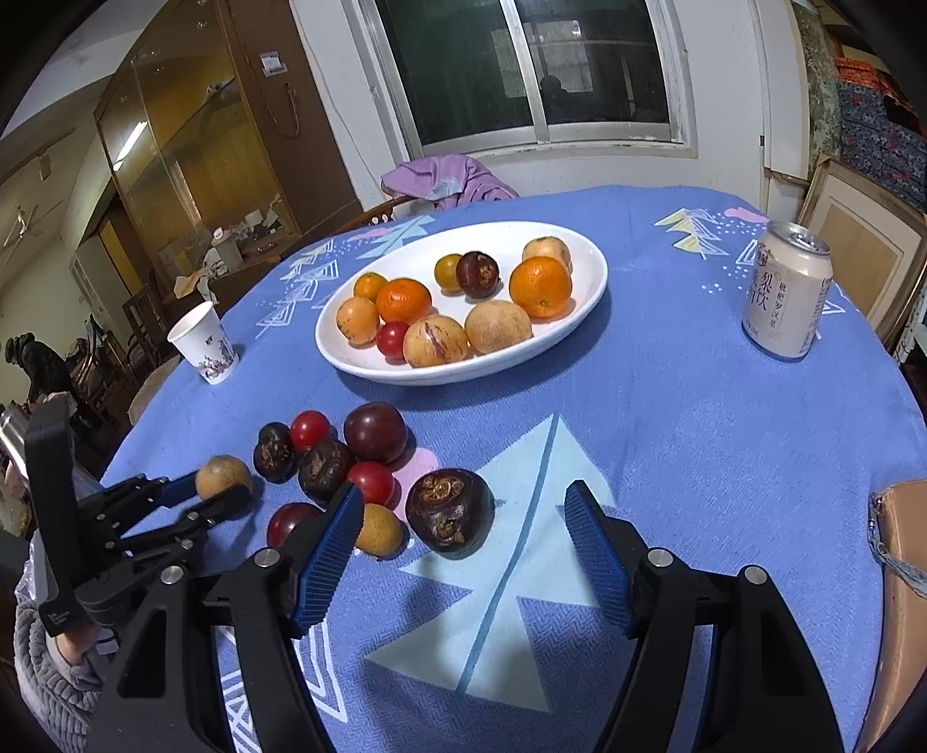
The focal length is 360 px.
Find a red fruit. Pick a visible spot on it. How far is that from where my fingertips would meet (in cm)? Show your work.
Where the fingertips would meet: at (469, 493), depth ≈ 12.9 cm
Red fruit: at (375, 482), depth ≈ 18.5 cm
Forward = object depth - fingertip depth = 18.5 - 12.9 = 5.6 cm
Right of the fingertips ≈ -5.0 cm
Down from the fingertips ≈ 1.1 cm
Distance = √(forward² + right² + down²) = √(5.6² + (-5.0)² + 1.1²) = 7.6 cm
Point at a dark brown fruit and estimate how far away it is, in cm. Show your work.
Pixel: (449, 505)
Edge pixels: (407, 496), (491, 525)
Apparent size = √((491 - 407)² + (525 - 496)²) = 89 px
True size ≈ 4.4 cm
Depth = focal length · true size / apparent size = 360 · 4.4 / 89 = 17.8 cm
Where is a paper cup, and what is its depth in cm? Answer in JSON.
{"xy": [197, 336], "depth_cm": 31.4}
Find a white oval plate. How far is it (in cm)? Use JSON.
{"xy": [503, 241], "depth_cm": 36.3}
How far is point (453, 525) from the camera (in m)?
0.16
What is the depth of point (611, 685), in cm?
10.2
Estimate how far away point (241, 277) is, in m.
1.08
